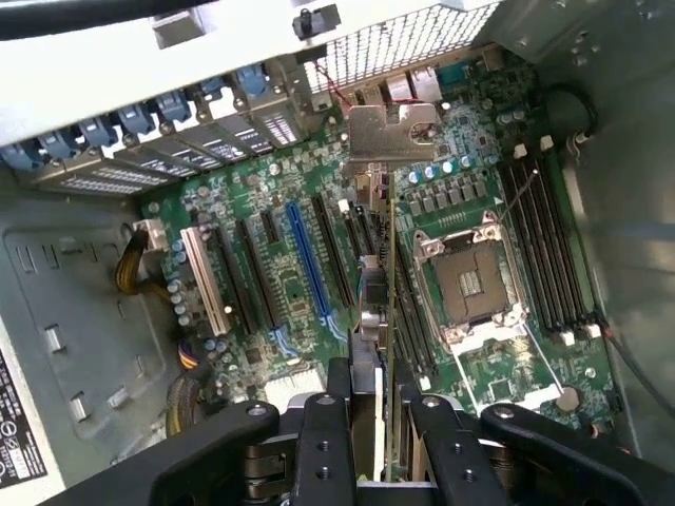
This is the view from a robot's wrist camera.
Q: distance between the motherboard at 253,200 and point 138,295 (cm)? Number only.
11.0

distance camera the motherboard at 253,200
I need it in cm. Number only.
32.5

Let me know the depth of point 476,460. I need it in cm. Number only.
8.0

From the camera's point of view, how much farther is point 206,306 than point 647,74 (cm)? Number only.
10.4

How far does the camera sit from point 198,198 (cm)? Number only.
32.7

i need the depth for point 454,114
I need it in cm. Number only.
31.5

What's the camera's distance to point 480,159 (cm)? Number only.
31.8

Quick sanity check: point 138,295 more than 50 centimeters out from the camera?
no

